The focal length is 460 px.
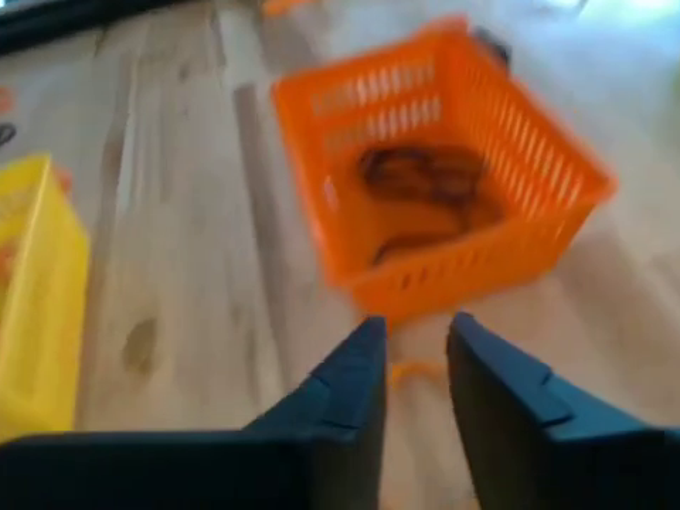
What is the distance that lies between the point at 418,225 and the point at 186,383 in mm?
135

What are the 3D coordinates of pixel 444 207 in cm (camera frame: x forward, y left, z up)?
(24.2, -5.6, 2.5)

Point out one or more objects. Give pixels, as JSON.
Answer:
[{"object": "orange band", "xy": [415, 373]}]

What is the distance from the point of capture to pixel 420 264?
0.527 feet

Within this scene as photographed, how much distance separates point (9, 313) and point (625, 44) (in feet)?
1.26

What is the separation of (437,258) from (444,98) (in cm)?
15.1

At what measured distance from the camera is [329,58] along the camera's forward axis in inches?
14.78

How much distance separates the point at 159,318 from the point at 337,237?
0.328 feet

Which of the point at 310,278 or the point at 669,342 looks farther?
the point at 310,278

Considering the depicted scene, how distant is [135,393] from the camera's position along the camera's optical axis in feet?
0.72

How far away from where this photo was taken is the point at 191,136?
1.132 ft

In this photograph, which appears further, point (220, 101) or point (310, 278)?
point (220, 101)

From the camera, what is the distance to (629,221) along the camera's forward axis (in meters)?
0.21

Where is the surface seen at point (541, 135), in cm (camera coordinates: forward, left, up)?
(19.4, -8.8, 5.2)

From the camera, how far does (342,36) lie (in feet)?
1.30

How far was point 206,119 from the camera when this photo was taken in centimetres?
35.7

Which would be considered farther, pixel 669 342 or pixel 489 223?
pixel 489 223

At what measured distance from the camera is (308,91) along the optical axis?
0.26m
